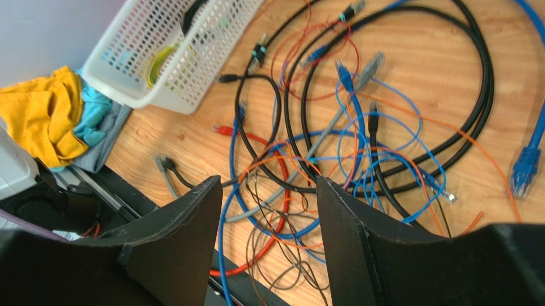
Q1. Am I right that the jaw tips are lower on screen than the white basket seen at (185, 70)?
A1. Yes.

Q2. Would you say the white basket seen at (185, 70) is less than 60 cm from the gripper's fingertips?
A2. Yes.

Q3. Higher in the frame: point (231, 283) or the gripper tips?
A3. The gripper tips.

